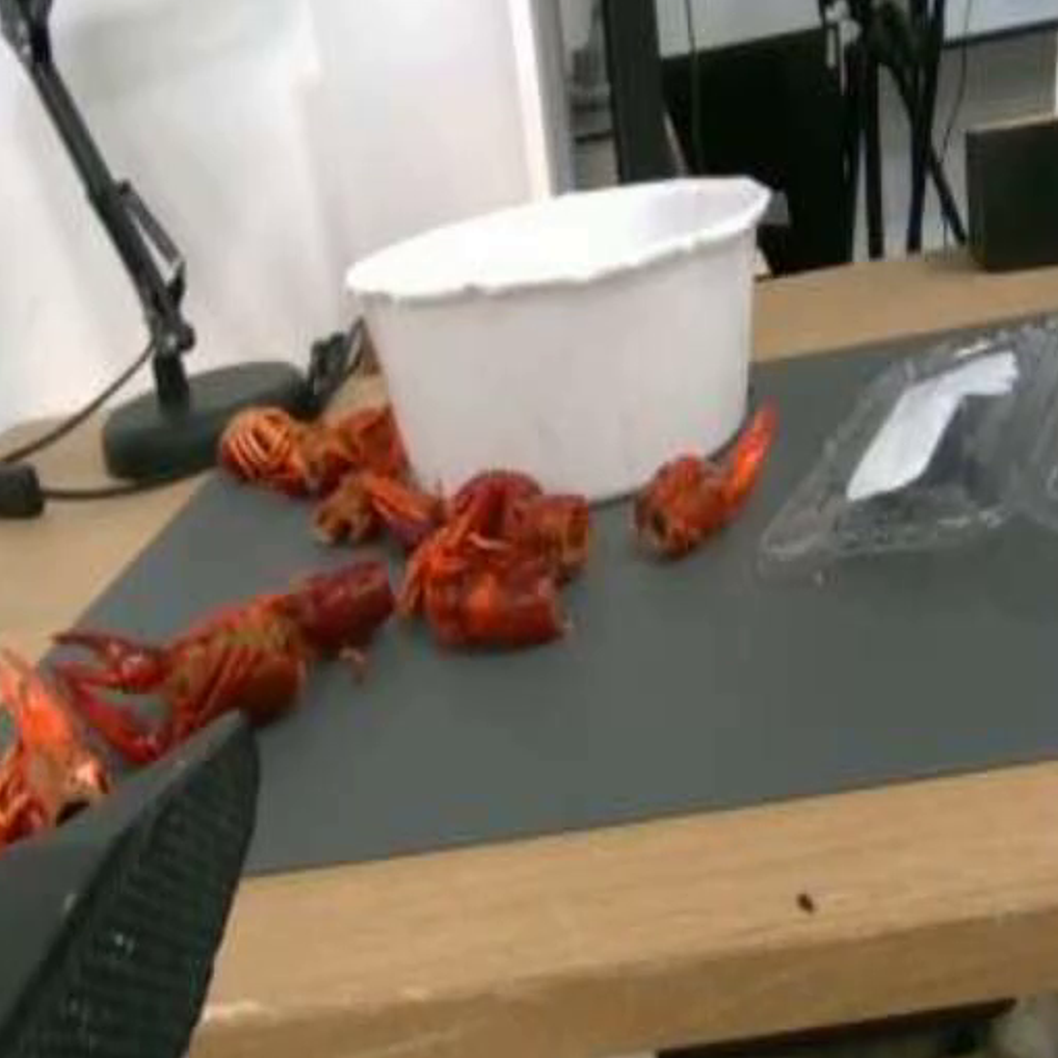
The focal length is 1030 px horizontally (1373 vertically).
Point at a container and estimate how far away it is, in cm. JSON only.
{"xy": [558, 337], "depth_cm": 45.2}
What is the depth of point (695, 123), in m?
2.49
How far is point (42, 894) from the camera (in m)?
0.09
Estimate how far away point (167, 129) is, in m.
0.81
